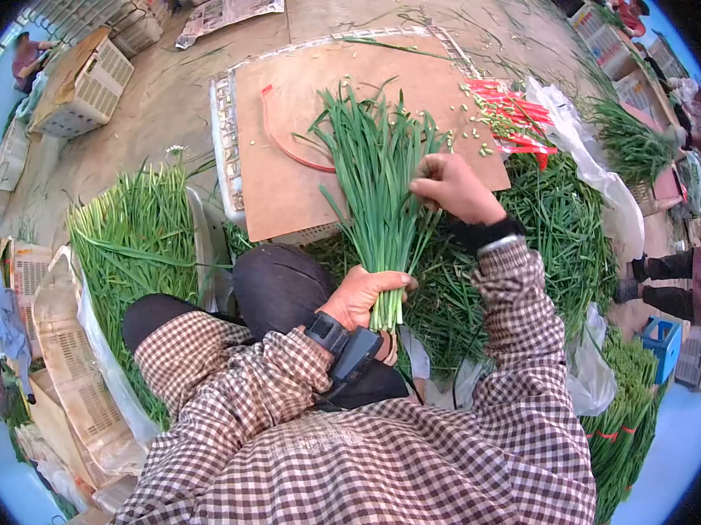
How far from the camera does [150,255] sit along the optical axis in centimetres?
43.1

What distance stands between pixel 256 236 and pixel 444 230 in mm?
433

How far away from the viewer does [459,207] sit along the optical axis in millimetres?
288

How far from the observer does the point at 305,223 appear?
40.7 cm

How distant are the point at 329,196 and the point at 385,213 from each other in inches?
3.69

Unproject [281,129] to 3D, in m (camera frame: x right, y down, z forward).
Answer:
(-0.116, -0.229, 0.412)

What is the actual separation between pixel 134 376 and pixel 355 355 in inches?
20.74

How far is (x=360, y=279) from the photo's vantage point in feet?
1.108

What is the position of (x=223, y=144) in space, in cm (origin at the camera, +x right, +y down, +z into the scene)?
(-23.3, -22.1, 42.5)

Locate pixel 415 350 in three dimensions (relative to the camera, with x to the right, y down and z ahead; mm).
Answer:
(186, 249, 719)

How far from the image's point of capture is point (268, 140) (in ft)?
1.351

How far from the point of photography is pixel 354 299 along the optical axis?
32.4cm

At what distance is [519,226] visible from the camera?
547mm

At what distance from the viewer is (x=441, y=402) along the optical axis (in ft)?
2.379

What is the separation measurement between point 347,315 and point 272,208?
0.212 m

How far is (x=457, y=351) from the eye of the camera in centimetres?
68.4

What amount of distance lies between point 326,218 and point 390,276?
0.141m
